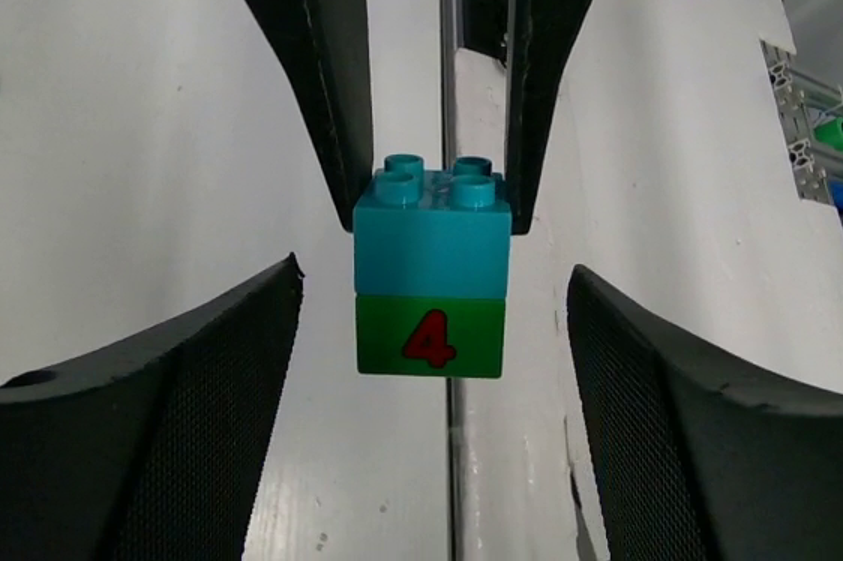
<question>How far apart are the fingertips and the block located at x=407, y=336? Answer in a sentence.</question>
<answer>The block located at x=407, y=336 lies roughly 1.1 inches from the fingertips.</answer>
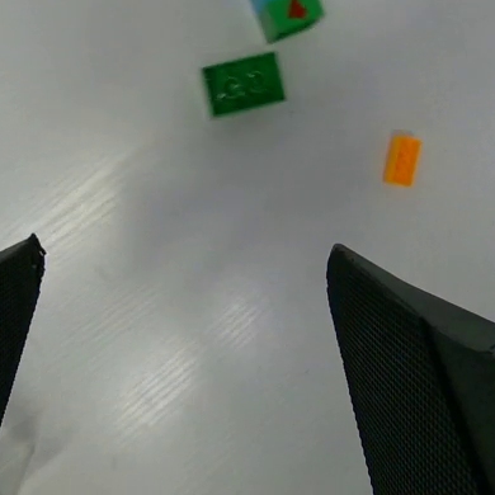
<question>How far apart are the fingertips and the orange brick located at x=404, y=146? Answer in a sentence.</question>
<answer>The orange brick located at x=404, y=146 lies roughly 9.0 inches from the fingertips.</answer>
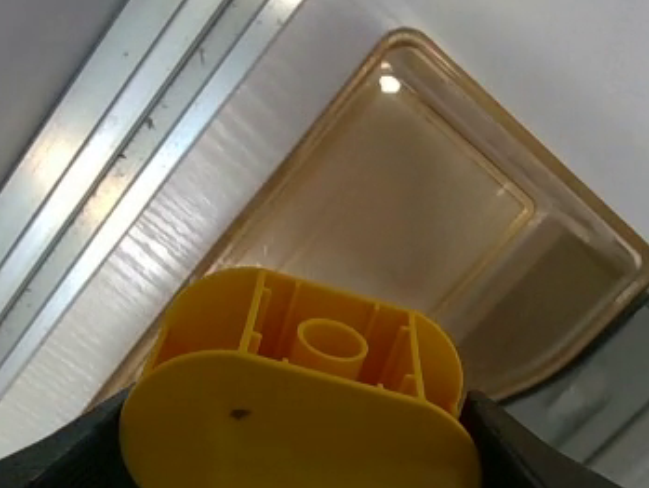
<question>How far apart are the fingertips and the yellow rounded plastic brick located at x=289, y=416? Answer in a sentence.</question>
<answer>The yellow rounded plastic brick located at x=289, y=416 lies roughly 1.1 inches from the fingertips.</answer>
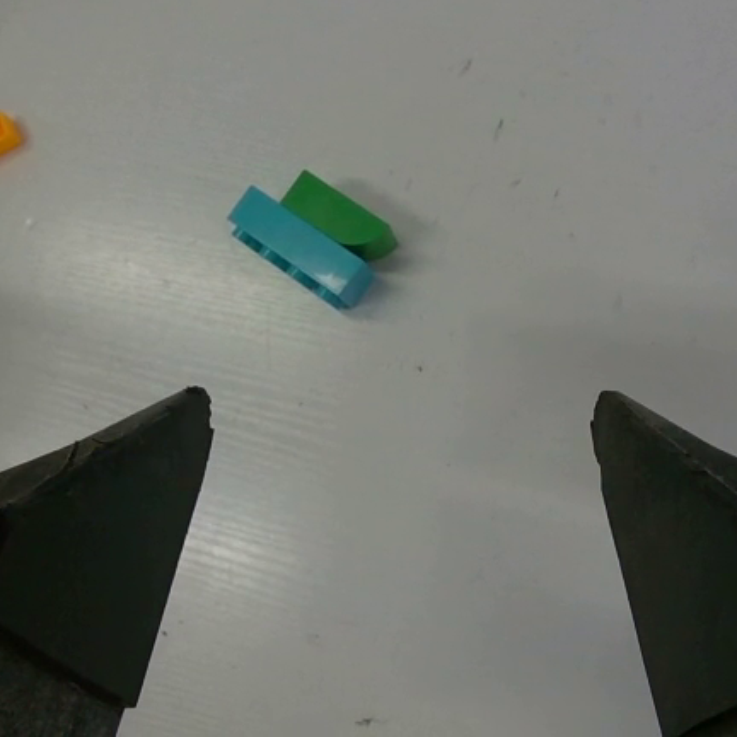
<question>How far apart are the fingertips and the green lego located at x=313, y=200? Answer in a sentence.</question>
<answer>The green lego located at x=313, y=200 lies roughly 6.6 inches from the fingertips.</answer>
